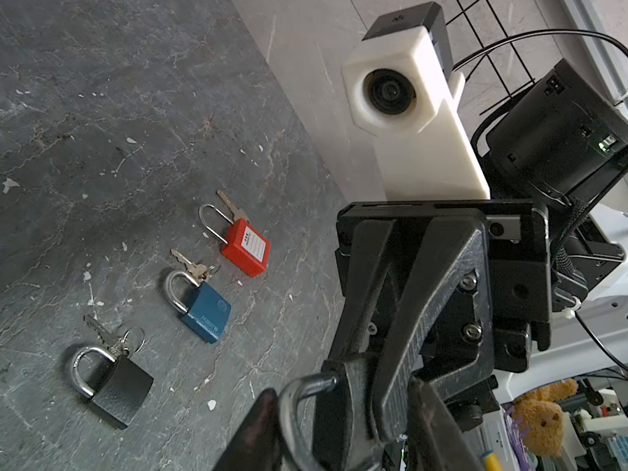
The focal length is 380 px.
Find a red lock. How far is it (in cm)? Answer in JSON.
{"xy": [243, 244], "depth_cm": 38.9}
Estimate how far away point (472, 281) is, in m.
0.15
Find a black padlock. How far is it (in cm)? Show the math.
Pixel: (118, 396)
Opposite edges: (74, 355), (141, 404)
Size in the image = sqrt((141 - 74)**2 + (404 - 355)**2) = 83 px
Physical size ~ 5.0 cm
Distance = focal length * physical size / size in the image = 380 * 5.0 / 83 = 22.9 cm
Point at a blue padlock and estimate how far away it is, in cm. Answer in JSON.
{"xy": [206, 310], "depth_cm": 32.1}
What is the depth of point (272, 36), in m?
0.75
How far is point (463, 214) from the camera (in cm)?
16.1
